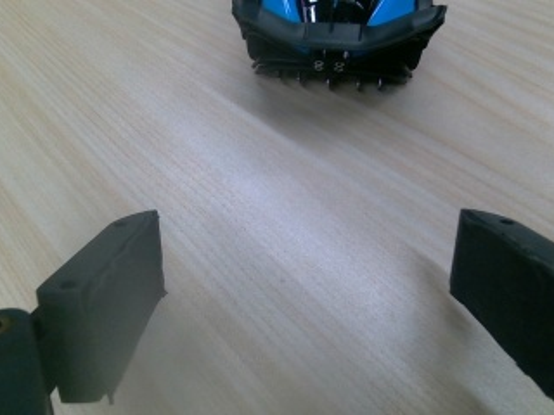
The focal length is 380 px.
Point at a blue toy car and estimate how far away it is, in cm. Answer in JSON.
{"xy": [336, 40], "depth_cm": 11.5}
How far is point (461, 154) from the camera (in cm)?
12.9
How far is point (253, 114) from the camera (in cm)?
14.5
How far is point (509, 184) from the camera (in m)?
0.122
